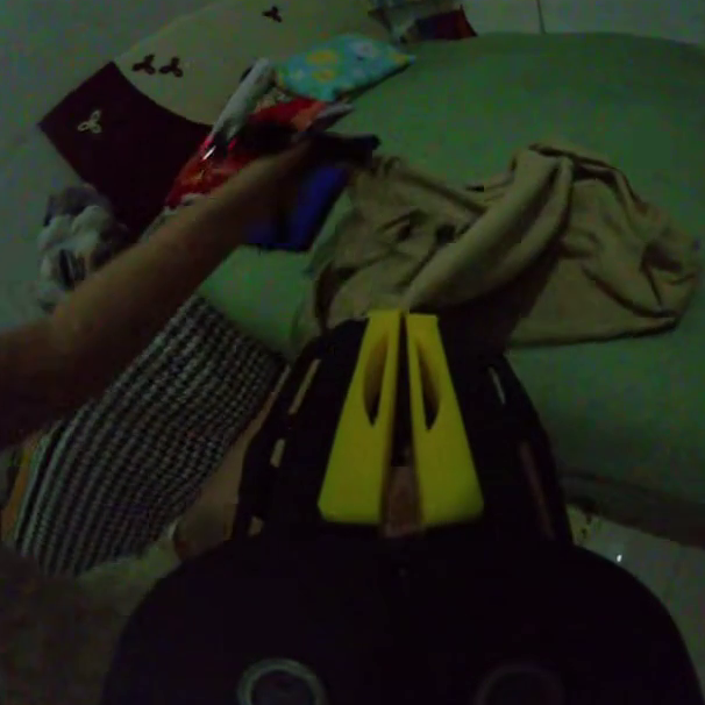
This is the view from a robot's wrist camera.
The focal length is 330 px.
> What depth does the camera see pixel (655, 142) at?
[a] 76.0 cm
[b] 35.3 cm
[b]
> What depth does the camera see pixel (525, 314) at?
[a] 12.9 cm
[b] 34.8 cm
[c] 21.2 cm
[b]
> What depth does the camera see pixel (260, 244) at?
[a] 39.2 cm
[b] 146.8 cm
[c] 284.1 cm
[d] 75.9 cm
[d]
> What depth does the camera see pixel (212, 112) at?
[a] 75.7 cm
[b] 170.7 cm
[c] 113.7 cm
[c]
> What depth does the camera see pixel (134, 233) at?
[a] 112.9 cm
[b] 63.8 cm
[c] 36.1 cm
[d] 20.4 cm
[a]
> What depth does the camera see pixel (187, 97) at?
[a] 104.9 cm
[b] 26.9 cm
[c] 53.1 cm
[a]
